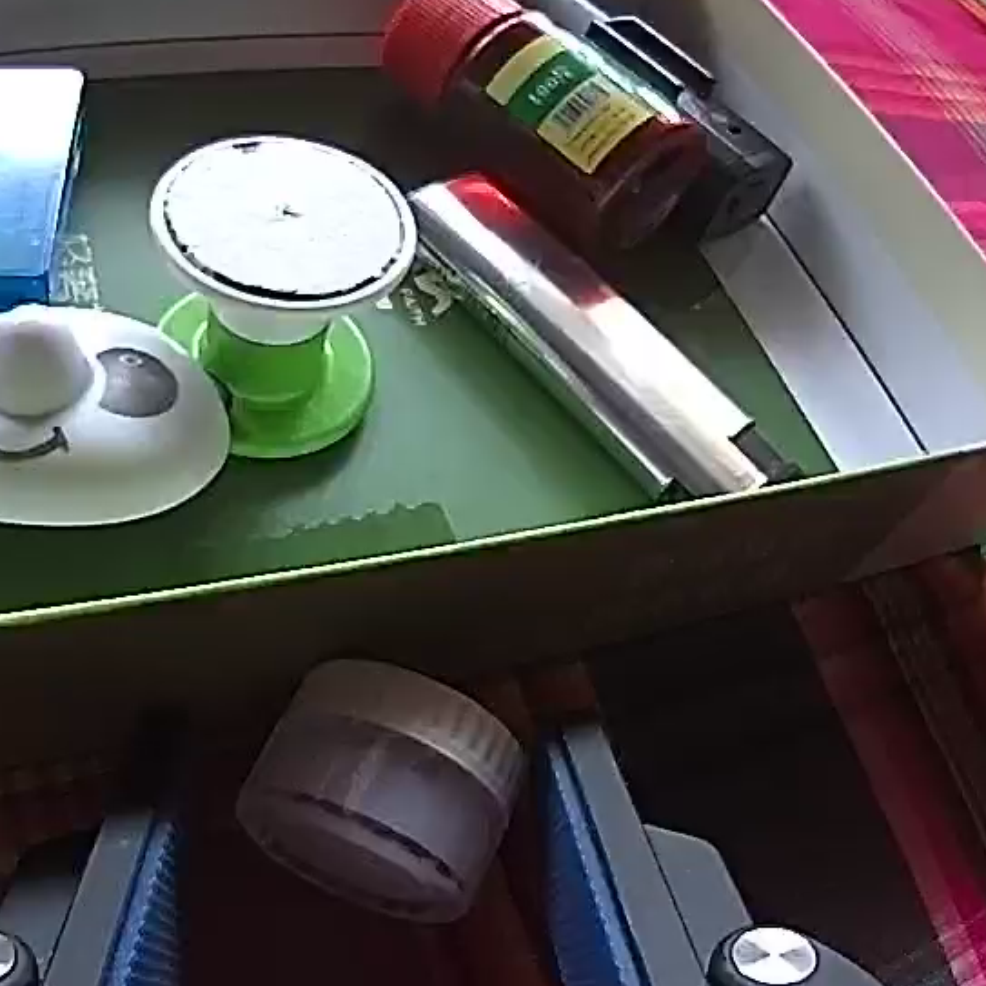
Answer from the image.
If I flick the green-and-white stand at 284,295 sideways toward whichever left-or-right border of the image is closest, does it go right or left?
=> left
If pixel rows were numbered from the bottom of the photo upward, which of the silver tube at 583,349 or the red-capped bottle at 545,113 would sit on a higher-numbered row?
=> the red-capped bottle
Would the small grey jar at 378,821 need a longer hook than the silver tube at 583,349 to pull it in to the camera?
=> no
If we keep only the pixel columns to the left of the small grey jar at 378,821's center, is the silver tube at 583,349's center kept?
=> no
